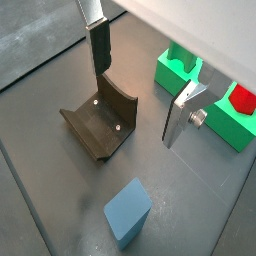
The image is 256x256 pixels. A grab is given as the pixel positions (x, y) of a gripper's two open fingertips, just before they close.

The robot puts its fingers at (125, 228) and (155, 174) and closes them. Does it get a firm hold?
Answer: No

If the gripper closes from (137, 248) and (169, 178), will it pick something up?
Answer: No

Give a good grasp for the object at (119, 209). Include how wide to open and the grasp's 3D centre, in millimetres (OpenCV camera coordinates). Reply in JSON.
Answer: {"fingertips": [[115, 191], [140, 239]], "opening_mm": 55, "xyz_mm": [3, 84, 203]}

